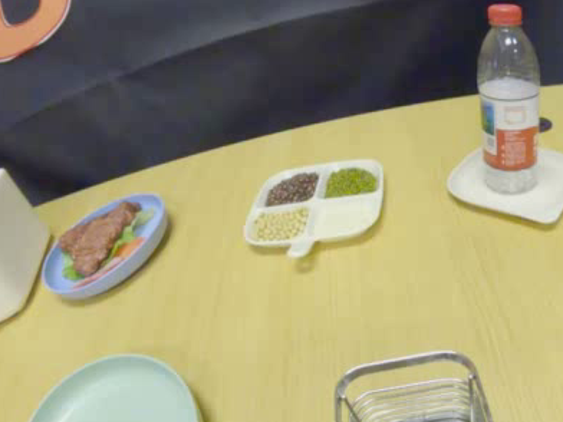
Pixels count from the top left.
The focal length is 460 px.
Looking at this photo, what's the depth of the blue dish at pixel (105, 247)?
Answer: 0.606 m.
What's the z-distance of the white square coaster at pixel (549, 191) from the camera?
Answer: 0.421 m.
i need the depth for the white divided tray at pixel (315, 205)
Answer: 0.528 m.
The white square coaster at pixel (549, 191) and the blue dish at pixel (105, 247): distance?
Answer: 0.555 m.
